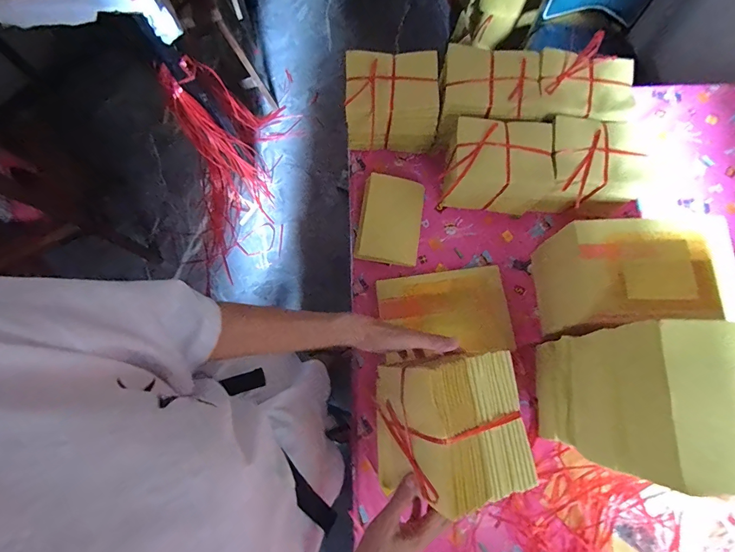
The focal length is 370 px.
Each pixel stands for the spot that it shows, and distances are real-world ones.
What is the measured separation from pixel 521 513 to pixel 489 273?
0.387m

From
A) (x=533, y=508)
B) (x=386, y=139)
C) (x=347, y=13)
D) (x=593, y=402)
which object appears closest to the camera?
(x=593, y=402)

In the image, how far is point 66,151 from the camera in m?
1.362

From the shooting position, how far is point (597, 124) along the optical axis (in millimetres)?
640

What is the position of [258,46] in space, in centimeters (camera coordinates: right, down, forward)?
(-47.9, -100.5, 164.2)

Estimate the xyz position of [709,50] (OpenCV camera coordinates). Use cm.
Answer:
(102.5, -67.4, 112.1)

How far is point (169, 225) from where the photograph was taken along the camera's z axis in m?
1.502

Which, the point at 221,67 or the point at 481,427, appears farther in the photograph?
the point at 221,67

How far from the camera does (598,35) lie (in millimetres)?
644

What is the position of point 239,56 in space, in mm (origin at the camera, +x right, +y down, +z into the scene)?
(-470, -807, 1380)

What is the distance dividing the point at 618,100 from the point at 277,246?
3.889ft

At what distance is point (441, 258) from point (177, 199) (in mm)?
1242

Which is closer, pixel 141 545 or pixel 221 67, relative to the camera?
pixel 141 545

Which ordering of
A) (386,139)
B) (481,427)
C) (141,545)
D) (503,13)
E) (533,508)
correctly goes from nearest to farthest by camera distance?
(141,545), (481,427), (533,508), (386,139), (503,13)

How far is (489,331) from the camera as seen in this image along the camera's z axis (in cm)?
66.9

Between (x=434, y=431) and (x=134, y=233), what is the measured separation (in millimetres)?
1468

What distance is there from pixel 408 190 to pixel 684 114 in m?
0.616

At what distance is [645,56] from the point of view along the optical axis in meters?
1.227

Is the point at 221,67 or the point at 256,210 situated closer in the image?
the point at 256,210

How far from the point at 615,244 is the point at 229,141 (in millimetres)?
1182

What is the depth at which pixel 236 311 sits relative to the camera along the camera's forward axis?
41.6 cm

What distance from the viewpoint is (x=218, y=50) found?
1.699 m

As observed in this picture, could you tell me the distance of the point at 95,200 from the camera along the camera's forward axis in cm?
138.9
